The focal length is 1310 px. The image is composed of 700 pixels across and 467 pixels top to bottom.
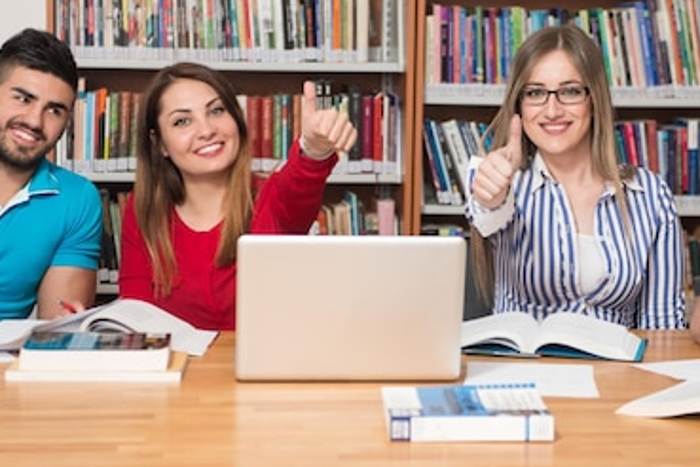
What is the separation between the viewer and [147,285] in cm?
258

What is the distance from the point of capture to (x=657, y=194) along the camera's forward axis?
256cm

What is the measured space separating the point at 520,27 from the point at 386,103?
46 centimetres

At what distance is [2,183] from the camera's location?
2.59 meters

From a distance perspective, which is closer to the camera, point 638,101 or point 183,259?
point 183,259

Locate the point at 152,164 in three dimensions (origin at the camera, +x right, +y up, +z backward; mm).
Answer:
(-397, 140, -2659)

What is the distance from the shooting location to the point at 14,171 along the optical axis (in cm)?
258

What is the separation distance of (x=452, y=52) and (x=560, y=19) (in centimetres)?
35

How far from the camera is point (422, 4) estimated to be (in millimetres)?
3805

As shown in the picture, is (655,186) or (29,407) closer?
(29,407)

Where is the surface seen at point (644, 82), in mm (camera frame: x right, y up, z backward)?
(886, 455, -3904)

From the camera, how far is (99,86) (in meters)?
4.03

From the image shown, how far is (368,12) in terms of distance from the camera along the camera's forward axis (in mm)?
3942

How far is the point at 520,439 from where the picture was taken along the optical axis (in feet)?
5.17

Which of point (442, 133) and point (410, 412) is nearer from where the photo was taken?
point (410, 412)

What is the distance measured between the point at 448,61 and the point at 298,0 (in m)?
0.48

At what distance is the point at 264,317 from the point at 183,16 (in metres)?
2.21

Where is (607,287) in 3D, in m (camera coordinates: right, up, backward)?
(0.49, -0.10, -2.48)

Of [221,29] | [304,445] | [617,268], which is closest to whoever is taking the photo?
[304,445]

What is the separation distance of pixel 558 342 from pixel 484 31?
199 centimetres

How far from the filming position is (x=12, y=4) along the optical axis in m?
3.84

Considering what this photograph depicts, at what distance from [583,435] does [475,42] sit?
2.41 metres

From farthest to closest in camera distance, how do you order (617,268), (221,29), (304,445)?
(221,29), (617,268), (304,445)
